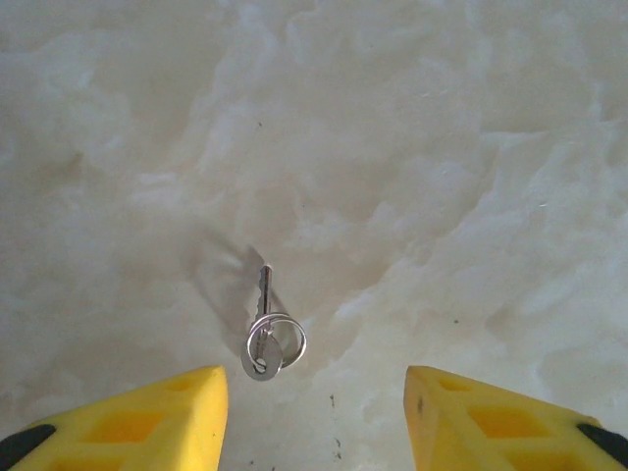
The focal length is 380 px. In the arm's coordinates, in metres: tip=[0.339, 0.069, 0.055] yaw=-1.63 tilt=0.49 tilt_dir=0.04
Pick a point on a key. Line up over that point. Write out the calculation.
Key: pixel (267, 353)
Spot straight below the gripper: (326, 338)
Offset right in the picture: about -0.022 m
Offset up in the picture: about -0.005 m
Picture right, in the arm's axes = (cos(yaw), sin(yaw)) = (cos(-1.63), sin(-1.63)) = (-0.059, -0.998)
Picture up, in the arm's axes = (-sin(yaw), cos(yaw)) = (0.998, -0.059)
Move = offset right * picture right + offset up * picture up = -0.022 * (-0.059, -0.998) + (-0.005) * (0.998, -0.059) = (-0.004, 0.022) m
New position = tip + move = (0.339, 0.069) + (-0.004, 0.022) = (0.335, 0.091) m
Length of the move = sqrt((-0.004)^2 + 0.022^2) = 0.022 m
Lined up before the move (within 0.02 m)? 0.022 >= 0.02, so no
